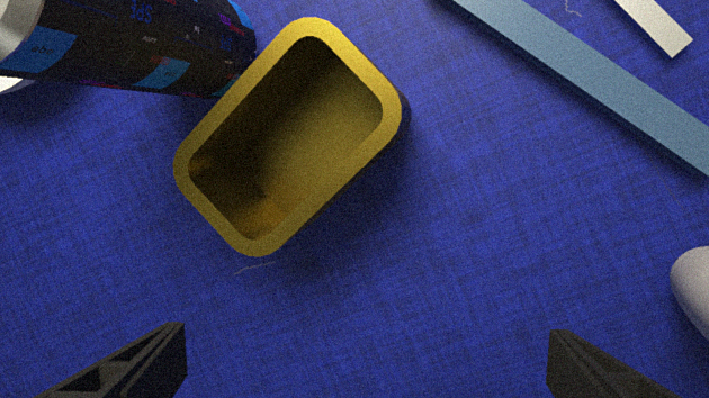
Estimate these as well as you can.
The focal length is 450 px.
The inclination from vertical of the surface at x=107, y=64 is 0°.
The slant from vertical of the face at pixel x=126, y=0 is 0°.
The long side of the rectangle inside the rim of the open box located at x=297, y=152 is 80 mm.
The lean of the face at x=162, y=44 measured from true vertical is 0°.
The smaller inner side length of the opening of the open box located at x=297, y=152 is 46 mm.
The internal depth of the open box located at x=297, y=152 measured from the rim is 50 mm.
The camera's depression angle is 76°.
